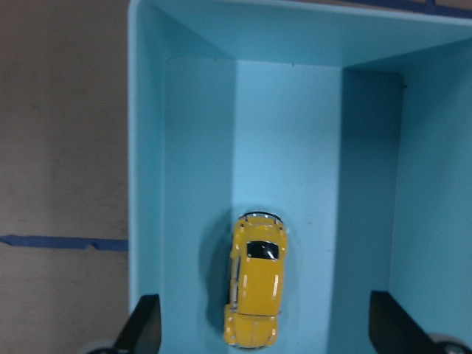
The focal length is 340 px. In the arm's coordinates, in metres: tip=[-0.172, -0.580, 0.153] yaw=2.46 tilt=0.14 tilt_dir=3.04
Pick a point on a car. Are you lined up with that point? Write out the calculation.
Car: at (257, 290)
Spot straight below the gripper: (235, 245)
Offset right in the picture ≈ 0.015 m
Offset up in the picture ≈ -0.034 m
Picture right, in the arm's axes = (cos(yaw), sin(yaw)) = (cos(2.46), sin(2.46)) = (-0.777, 0.630)
Picture up, in the arm's axes = (-sin(yaw), cos(yaw)) = (-0.630, -0.777)
Move = offset right × picture right + offset up × picture up = 0.015 × (-0.777, 0.630) + (-0.034) × (-0.630, -0.777) = (0.010, 0.036) m
Target = tip + move = (-0.172, -0.580) + (0.010, 0.036) = (-0.162, -0.544) m
Distance to move = √(0.010² + 0.036²) = 0.037 m
Lined up (within 0.02 m)? 0.037 ≥ 0.02, so no
